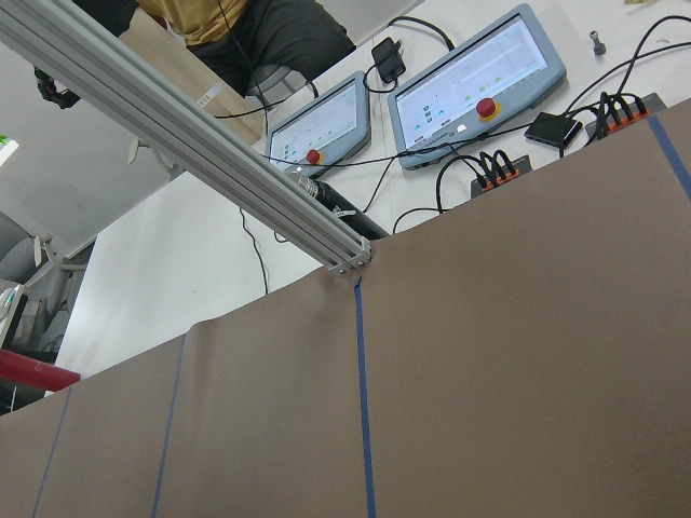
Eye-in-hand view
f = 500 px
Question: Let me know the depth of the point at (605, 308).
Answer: 481 mm.

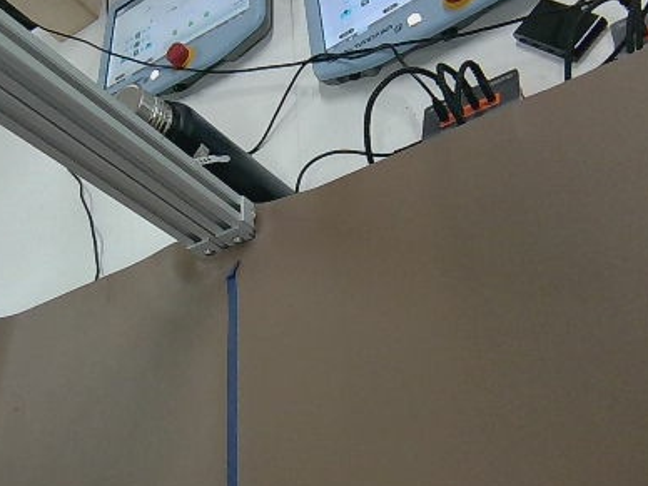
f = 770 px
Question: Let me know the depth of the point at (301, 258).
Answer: 634 mm.

